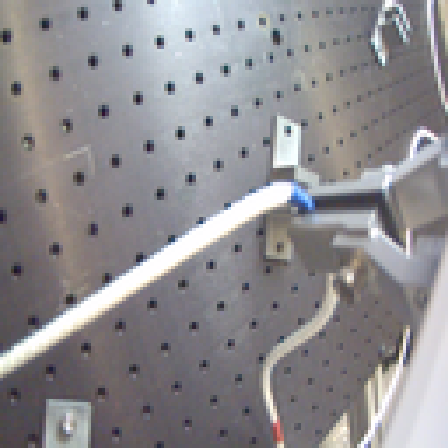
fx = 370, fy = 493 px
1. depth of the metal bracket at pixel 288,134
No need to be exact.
It's roughly 31 cm from the lens.
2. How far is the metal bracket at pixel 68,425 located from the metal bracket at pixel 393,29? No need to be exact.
approx 45 cm
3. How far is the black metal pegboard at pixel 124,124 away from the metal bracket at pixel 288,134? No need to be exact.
About 15 cm apart.
